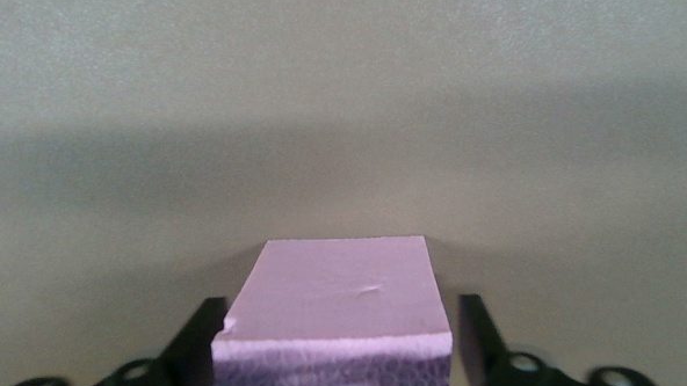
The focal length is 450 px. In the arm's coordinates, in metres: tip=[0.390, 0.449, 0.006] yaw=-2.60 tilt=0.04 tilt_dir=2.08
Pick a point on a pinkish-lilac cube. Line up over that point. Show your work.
Pinkish-lilac cube: at (330, 299)
Where the gripper would land: (344, 306)
Gap right in the image ≈ -0.001 m
Gap up in the image ≈ 0.022 m
Image right, in the arm's axes = (cos(yaw), sin(yaw)) = (cos(-2.60), sin(-2.60)) = (-0.857, -0.516)
Image up, in the arm's axes = (-sin(yaw), cos(yaw)) = (0.516, -0.857)
Move = gap right · image right + gap up · image up = -0.001 · (-0.857, -0.516) + 0.022 · (0.516, -0.857) = (0.012, -0.018) m
Goal = tip + move = (0.390, 0.449) + (0.012, -0.018) = (0.402, 0.431) m
Distance to move = √(0.012² + (-0.018)²) = 0.022 m
Already lined up (within 0.02 m)? 0.022 ≥ 0.02, so no
